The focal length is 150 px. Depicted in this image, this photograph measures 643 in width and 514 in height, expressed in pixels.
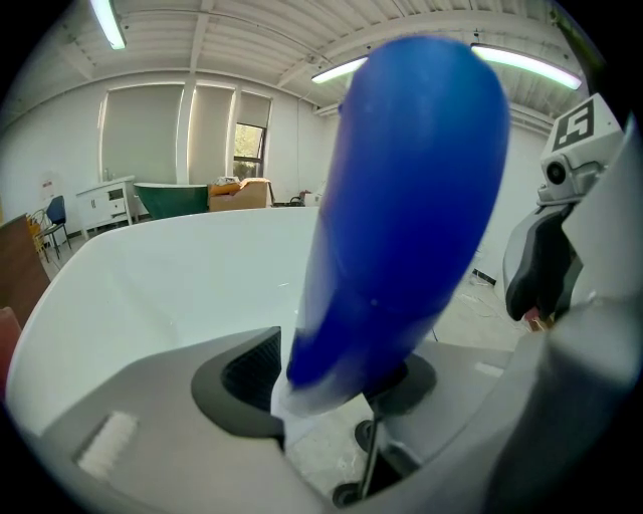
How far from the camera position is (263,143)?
2987 millimetres

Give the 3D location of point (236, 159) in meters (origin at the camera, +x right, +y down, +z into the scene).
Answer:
(-1.844, -2.163, 2.851)

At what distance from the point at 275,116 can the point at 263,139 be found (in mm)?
606

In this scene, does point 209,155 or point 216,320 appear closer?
point 216,320

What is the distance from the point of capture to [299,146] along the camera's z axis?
3.470m

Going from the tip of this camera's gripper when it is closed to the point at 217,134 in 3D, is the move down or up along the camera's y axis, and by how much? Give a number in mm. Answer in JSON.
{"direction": "up", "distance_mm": 2516}

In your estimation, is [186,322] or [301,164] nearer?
[186,322]

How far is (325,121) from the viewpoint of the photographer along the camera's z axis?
11.484 feet

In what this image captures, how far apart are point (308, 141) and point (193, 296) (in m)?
4.451

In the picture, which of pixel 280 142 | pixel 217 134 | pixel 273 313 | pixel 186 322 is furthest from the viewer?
pixel 280 142

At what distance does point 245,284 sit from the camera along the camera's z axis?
0.743 metres

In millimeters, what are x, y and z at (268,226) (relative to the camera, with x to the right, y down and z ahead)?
(-258, -147, 761)

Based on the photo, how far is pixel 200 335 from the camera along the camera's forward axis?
54.5 cm

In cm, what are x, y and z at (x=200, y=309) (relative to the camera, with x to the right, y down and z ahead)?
(-54.8, 25.8, 57.9)

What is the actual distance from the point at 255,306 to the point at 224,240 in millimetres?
399

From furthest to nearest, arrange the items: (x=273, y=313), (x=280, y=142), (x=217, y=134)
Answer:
1. (x=280, y=142)
2. (x=217, y=134)
3. (x=273, y=313)

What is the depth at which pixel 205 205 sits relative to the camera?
7.268 feet

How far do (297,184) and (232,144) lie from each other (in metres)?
1.943

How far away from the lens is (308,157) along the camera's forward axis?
377.5cm

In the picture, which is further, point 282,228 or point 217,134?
point 217,134

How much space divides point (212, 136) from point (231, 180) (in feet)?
5.954

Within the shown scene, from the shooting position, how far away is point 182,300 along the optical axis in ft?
1.686

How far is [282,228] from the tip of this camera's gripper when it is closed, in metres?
0.765

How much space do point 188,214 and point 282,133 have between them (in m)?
2.814

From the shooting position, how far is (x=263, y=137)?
2923 mm

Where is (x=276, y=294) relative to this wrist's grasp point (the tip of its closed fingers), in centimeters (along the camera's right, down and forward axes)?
(-25.4, 18.6, 75.6)
